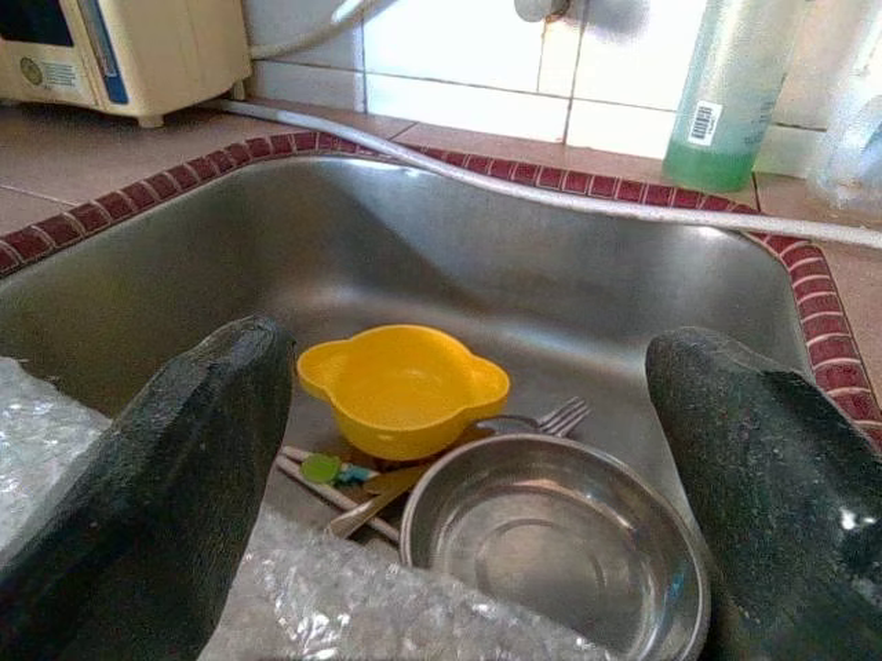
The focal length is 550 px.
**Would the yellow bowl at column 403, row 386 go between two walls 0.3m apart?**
Yes.

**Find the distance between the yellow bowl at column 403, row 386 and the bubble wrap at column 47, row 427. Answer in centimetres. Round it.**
27cm.

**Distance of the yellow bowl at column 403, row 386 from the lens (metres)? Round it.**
0.41m.

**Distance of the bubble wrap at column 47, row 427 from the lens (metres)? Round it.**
0.15m.

